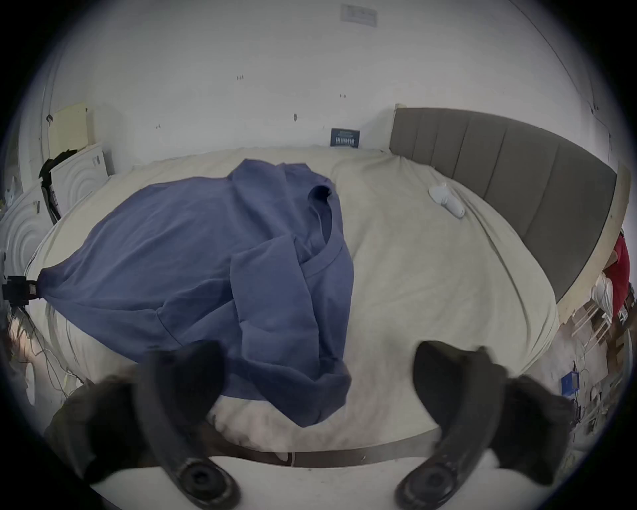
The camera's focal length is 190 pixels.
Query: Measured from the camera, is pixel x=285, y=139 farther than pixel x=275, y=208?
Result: yes
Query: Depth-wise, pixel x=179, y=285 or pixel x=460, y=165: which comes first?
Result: pixel x=179, y=285
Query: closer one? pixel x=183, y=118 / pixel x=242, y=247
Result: pixel x=242, y=247
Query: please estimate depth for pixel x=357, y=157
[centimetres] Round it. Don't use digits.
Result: seventy centimetres
